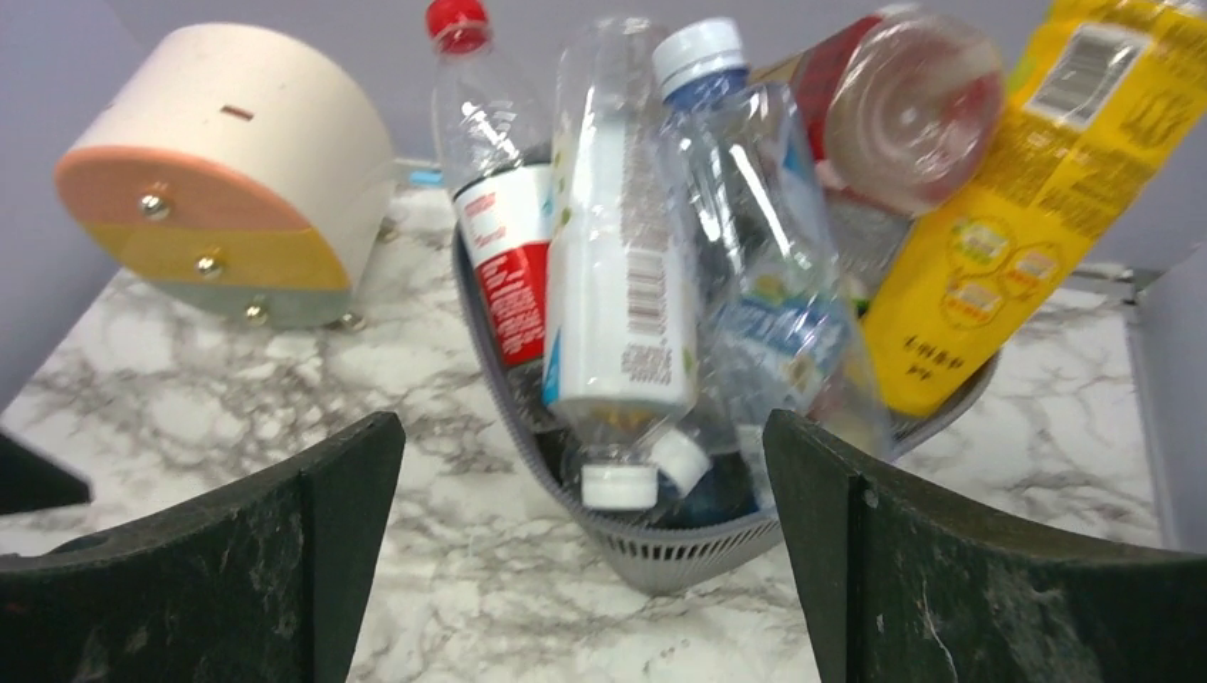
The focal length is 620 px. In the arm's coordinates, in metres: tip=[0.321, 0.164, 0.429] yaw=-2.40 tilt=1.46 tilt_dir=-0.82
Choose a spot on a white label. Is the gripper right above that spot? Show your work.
White label: at (504, 207)
Going straight down, the gripper lands at: (632, 649)
Gap right in the picture: about -0.046 m
Gap up in the picture: about 0.149 m
Picture right, in the arm's axes = (cos(yaw), sin(yaw)) = (cos(-2.40), sin(-2.40)) = (-0.737, -0.675)
Picture up, in the arm's axes = (-sin(yaw), cos(yaw)) = (0.675, -0.737)
Move = gap right * picture right + gap up * picture up = -0.046 * (-0.737, -0.675) + 0.149 * (0.675, -0.737) = (0.134, -0.079) m
New position = tip + move = (0.321, 0.164) + (0.134, -0.079) = (0.455, 0.085) m
Length of the move = sqrt(0.134^2 + (-0.079)^2) = 0.156 m
Lined up (within 0.02 m)? 0.156 >= 0.02, so no
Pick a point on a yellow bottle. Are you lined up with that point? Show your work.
Yellow bottle: at (1108, 81)
Going straight down, the gripper lands at: (632, 649)
Gap right in the picture: about 0.181 m
Gap up in the picture: about 0.125 m
Picture right, in the arm's axes = (cos(yaw), sin(yaw)) = (cos(-2.40), sin(-2.40)) = (-0.737, -0.675)
Picture up, in the arm's axes = (-sin(yaw), cos(yaw)) = (0.675, -0.737)
Move = gap right * picture right + gap up * picture up = 0.181 * (-0.737, -0.675) + 0.125 * (0.675, -0.737) = (-0.049, -0.214) m
New position = tip + move = (0.321, 0.164) + (-0.049, -0.214) = (0.272, -0.050) m
Length of the move = sqrt((-0.049)^2 + (-0.214)^2) = 0.220 m
Lined up (within 0.02 m)? 0.220 >= 0.02, so no
